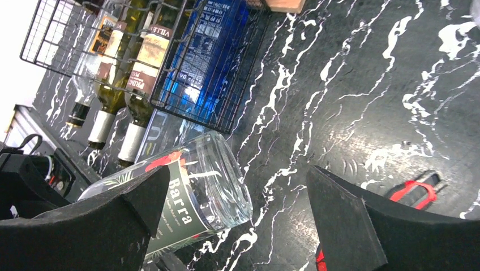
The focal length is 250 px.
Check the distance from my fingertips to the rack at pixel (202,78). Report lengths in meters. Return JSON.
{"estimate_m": 0.204}

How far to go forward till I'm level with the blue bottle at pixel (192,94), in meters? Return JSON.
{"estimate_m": 0.169}

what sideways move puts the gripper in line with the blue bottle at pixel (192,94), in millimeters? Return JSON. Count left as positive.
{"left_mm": 58}

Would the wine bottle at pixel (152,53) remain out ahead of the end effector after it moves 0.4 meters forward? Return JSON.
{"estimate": false}

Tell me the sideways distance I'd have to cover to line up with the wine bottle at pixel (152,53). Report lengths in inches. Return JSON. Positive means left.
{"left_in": 4.9}

